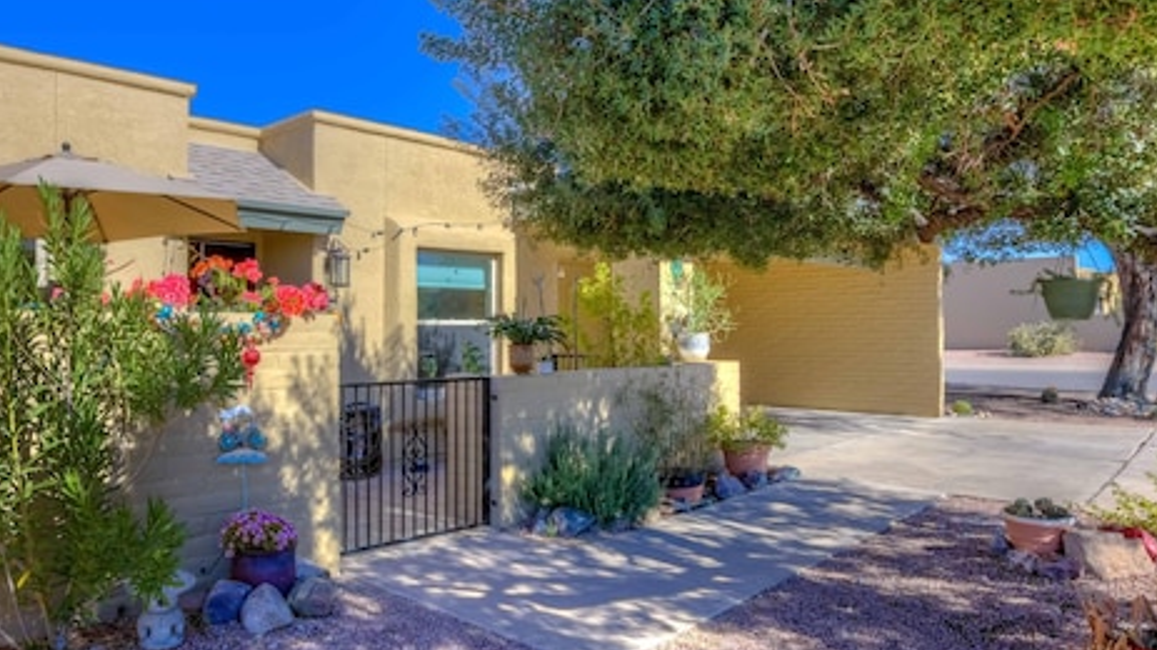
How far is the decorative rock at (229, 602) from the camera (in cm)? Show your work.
Edge pixels: (233, 579), (215, 626)
Real span ≈ 29.7 cm
Span in pixels = √((233 − 215)² + (626 − 579)²) = 50 px
Focal length ≈ 800 px
Distance = focal length × real span ÷ span in pixels = 800 × 29.7 ÷ 50 = 475.2 cm
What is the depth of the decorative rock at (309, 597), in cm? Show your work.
Edge pixels: (286, 598), (338, 598)
Real span ≈ 31.2 cm
Span in pixels = 338 − 286 = 52 px
Distance = focal length × real span ÷ span in pixels = 800 × 31.2 ÷ 52 = 480.0 cm
